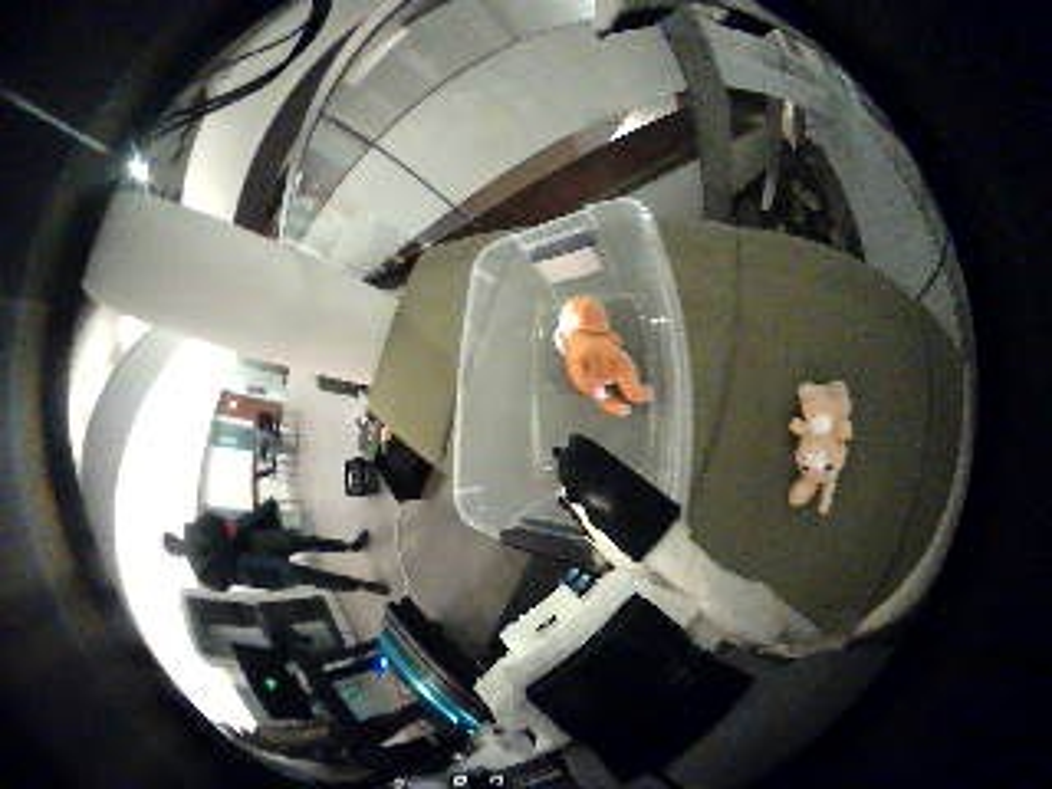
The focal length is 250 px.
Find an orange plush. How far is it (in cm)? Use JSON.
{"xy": [599, 369], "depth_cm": 34.8}
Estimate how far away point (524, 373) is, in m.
0.501
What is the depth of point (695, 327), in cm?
37.1
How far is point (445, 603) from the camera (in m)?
1.103
